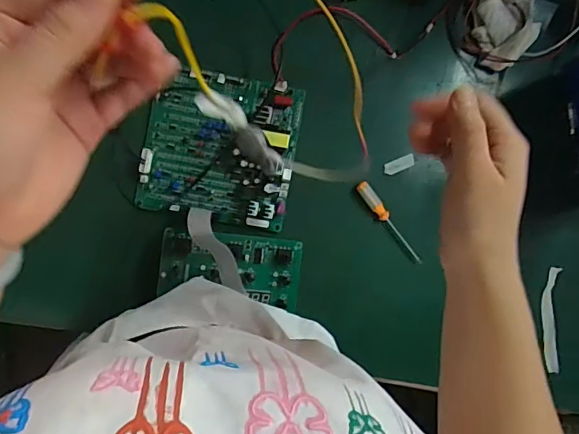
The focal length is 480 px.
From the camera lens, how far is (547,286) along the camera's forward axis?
24.74 inches

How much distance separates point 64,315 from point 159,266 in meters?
0.12

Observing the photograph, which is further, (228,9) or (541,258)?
(541,258)

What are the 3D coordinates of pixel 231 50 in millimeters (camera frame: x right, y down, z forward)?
(-74, -213, 608)

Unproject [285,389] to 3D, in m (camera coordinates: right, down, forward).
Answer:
(-0.002, 0.089, 0.245)

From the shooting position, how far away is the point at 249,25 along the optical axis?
0.60 meters

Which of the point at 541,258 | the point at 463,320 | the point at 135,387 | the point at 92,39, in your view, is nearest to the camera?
the point at 92,39

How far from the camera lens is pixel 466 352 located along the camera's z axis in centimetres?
32.9

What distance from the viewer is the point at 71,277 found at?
540 millimetres

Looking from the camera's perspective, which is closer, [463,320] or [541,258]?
[463,320]

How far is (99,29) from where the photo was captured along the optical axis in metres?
0.19

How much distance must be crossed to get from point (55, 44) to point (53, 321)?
1.417 feet

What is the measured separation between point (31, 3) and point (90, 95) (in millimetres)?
53

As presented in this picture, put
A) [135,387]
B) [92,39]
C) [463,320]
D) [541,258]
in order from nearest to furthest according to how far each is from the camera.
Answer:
[92,39] < [135,387] < [463,320] < [541,258]

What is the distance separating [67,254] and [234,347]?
0.32 metres

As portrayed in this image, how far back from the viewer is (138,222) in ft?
1.82

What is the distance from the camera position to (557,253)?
0.67 metres

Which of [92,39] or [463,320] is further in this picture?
[463,320]

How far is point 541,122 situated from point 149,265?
56.0 centimetres

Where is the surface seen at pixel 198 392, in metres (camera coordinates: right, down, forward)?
(-0.044, 0.086, 0.234)

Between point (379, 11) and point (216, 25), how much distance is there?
20.4 cm

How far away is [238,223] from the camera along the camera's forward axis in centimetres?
58.6

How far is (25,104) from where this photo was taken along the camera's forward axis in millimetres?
184
